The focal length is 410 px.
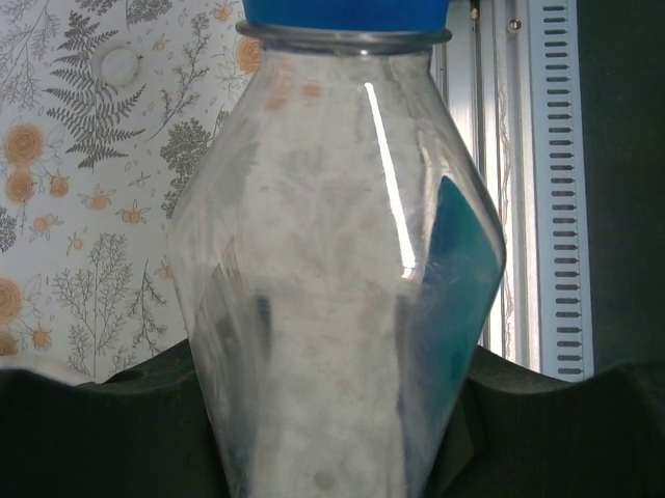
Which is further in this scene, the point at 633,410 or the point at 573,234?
the point at 573,234

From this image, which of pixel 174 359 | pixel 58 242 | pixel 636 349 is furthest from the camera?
pixel 58 242

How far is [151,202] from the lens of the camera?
0.365m

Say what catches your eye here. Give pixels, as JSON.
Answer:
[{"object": "blue label", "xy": [453, 265]}]

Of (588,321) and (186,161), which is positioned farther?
(186,161)

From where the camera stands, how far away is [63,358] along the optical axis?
35.8 centimetres

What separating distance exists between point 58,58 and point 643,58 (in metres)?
0.528

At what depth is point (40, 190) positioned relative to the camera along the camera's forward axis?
1.232ft

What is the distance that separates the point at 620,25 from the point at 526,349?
0.946 ft

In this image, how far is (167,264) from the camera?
0.358 m

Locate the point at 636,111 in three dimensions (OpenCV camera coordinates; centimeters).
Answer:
(25.8, -11.6, 33.8)

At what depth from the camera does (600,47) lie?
1.133 feet

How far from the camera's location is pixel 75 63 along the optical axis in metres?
0.385

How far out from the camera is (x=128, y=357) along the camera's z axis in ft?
1.158

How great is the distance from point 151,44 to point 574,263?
42.5cm

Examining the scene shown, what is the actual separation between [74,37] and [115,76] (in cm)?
6.1

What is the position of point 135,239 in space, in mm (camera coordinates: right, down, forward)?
(-173, -10, 363)

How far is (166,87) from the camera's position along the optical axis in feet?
1.229
